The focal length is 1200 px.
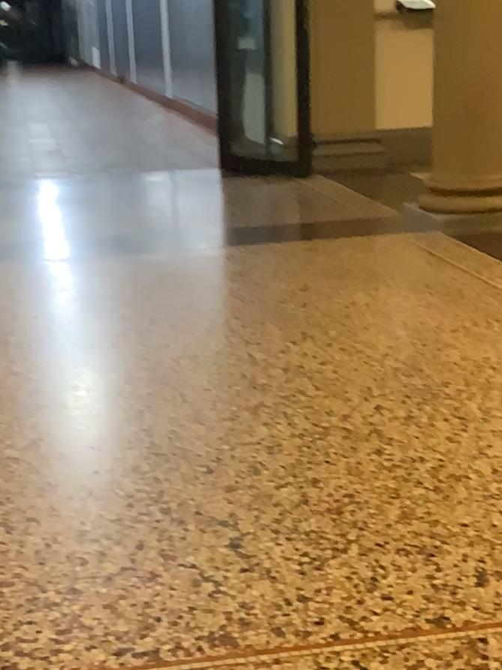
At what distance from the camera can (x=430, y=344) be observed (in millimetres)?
3594

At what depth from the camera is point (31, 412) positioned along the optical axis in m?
3.10

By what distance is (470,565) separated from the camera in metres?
2.14

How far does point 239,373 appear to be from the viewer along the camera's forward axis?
11.1 ft

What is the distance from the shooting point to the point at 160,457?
274cm

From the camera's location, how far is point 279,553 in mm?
2215

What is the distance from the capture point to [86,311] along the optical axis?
416 cm

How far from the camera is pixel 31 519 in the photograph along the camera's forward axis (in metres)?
2.41
